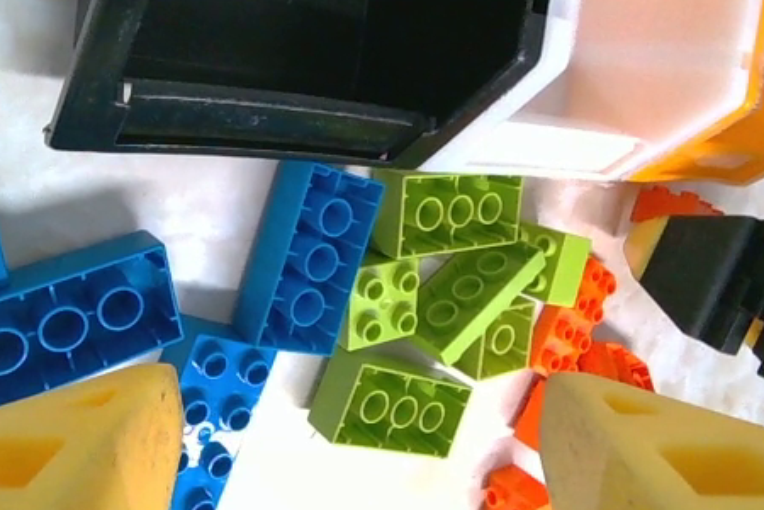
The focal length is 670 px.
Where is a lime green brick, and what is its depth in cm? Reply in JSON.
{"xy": [374, 402], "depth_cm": 25.9}
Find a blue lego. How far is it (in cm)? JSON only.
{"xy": [318, 220], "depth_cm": 22.5}
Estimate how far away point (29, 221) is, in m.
0.195
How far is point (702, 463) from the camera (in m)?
0.071
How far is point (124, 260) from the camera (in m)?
0.196
